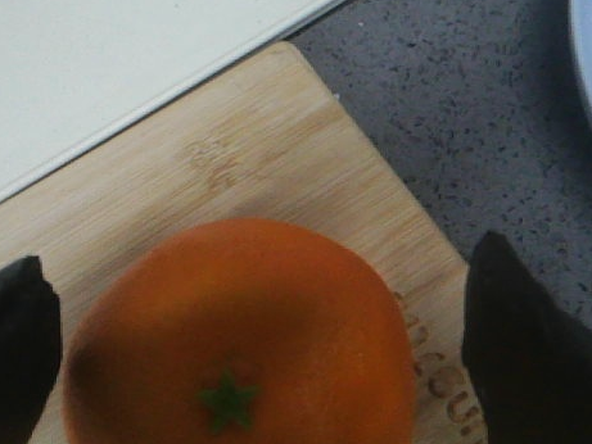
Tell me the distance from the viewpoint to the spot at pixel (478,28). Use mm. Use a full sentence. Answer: The spot at pixel (478,28) sits 219 millimetres from the camera.
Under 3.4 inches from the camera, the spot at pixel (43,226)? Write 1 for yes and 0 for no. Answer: 0
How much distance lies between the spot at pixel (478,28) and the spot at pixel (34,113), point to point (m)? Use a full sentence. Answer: The estimated distance from the spot at pixel (34,113) to the spot at pixel (478,28) is 0.156 metres.
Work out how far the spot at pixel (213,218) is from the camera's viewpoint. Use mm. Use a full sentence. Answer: Along the camera's viewing axis, the spot at pixel (213,218) is 188 millimetres out.
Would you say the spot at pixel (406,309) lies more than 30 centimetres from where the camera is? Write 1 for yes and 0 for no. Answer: 0
